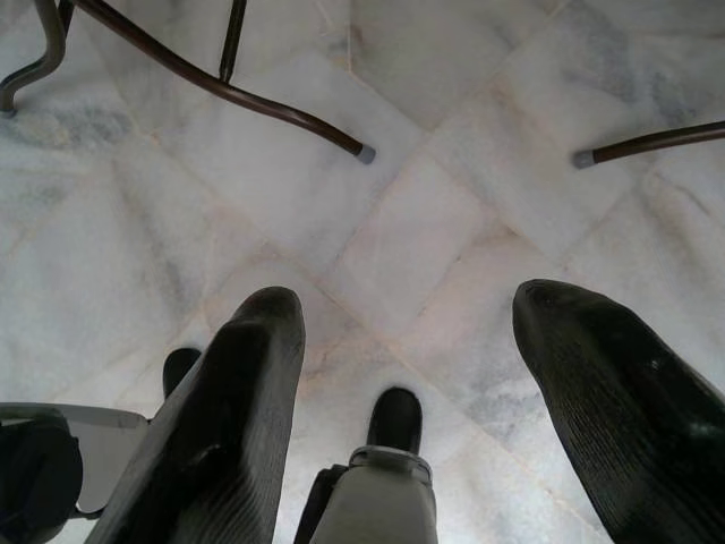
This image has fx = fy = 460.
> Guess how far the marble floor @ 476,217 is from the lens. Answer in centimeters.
68.0
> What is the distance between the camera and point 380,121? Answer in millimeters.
715
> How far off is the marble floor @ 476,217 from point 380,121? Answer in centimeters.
21.2
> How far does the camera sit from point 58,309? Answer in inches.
27.9
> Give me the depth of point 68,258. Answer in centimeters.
72.0
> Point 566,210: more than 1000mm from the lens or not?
no
